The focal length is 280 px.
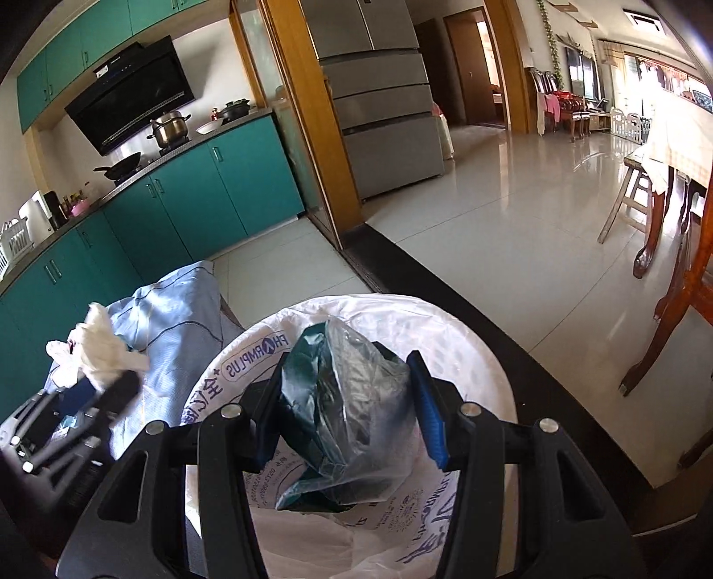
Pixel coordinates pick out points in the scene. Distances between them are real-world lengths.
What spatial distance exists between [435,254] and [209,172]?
4.477 feet

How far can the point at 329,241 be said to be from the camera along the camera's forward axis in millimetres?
1438

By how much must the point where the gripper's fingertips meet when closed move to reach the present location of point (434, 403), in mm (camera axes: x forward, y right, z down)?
(-51, 24, 0)

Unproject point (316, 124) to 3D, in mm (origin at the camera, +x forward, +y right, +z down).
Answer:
(1076, -169, -744)

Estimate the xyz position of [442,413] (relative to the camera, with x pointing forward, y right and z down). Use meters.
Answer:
(0.073, 0.027, 0.037)

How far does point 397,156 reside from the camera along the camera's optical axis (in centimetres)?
164.0

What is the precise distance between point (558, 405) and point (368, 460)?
0.695m

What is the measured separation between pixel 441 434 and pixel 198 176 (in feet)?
5.828

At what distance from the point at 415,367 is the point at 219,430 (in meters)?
0.072

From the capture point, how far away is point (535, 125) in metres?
2.656

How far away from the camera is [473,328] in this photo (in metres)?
0.771

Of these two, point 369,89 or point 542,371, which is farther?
point 369,89

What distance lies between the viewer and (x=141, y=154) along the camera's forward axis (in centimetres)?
141.1

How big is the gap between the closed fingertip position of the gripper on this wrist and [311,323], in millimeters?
172

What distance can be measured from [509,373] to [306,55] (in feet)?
4.742

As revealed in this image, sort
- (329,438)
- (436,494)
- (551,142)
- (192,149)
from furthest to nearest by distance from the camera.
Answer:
(551,142) > (192,149) > (436,494) > (329,438)

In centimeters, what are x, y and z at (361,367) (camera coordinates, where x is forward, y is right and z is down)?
(8.6, 0.3, 2.5)

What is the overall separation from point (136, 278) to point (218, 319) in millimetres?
1628

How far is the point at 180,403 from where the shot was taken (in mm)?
215

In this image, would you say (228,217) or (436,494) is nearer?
(436,494)

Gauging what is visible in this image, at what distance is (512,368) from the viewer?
61.7 centimetres

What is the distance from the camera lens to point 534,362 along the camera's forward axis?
1.998ft

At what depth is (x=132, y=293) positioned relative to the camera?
1.311 meters

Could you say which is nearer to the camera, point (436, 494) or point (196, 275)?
point (436, 494)

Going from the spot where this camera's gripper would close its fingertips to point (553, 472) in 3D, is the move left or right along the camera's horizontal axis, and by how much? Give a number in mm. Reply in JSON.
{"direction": "right", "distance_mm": 49}

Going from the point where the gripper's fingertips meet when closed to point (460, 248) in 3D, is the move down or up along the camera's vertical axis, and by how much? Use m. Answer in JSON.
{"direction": "up", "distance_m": 0.214}

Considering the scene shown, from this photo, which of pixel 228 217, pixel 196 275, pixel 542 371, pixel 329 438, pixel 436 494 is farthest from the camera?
pixel 228 217
